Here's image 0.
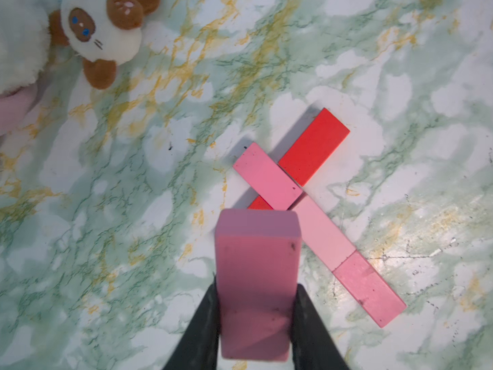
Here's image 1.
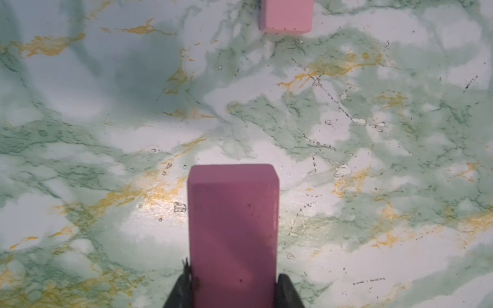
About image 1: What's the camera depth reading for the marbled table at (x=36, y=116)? 0.162 meters.
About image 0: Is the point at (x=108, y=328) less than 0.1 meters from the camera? Nope.
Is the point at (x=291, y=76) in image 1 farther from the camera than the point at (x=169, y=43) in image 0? Nope.
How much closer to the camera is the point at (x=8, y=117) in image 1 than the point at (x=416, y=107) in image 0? 0.033 meters.
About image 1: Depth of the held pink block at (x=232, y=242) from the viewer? 0.085 meters.
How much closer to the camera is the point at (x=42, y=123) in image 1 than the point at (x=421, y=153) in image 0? 0.032 meters.
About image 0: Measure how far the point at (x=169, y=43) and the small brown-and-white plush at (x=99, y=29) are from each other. 0.058 meters.
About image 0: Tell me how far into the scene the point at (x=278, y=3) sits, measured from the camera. 0.199 meters.
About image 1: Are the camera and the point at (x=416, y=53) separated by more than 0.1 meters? Yep.
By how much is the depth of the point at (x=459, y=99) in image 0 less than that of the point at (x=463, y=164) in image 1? 0.046 meters.
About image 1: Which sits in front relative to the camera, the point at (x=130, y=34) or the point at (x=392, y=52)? The point at (x=130, y=34).
